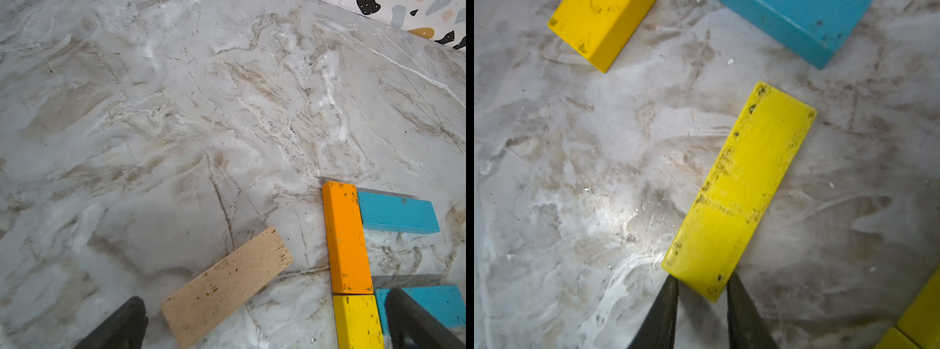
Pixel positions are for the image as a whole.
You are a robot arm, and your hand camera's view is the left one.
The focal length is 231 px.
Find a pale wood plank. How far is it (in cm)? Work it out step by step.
Pixel: (227, 288)
Edge pixels: (211, 267), (240, 306)
Apparent size = sqrt((240 - 211)^2 + (306 - 267)^2) = 49 px
Physical size ≈ 3.0 cm
Depth = focal length * physical size / apparent size = 231 * 3.0 / 49 = 14.1 cm
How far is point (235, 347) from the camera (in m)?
0.15
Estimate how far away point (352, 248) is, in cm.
19.0
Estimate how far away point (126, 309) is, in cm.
8.6
